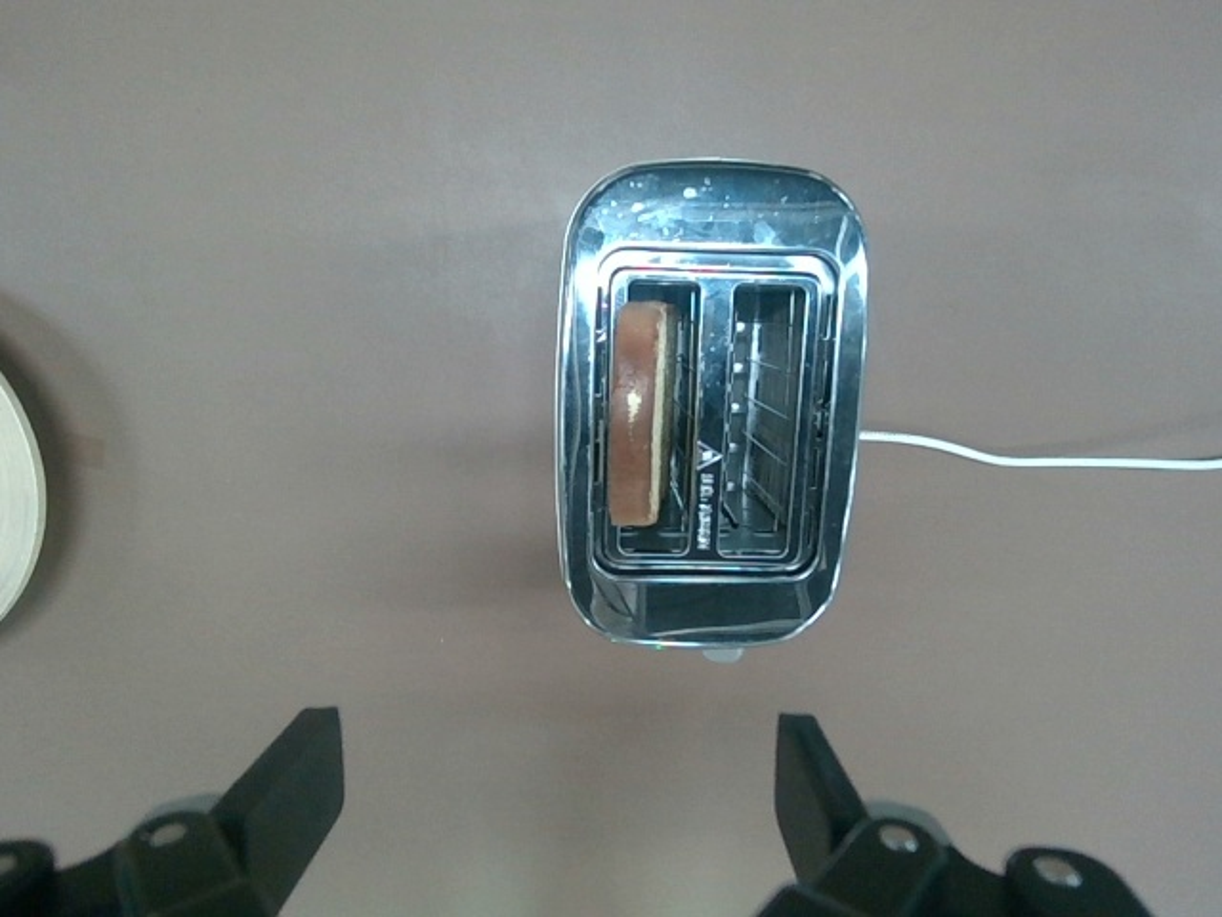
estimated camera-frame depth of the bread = 0.35 m
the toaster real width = 0.15 m
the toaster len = 0.25 m
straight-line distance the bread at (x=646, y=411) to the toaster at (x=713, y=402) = 0.04 m
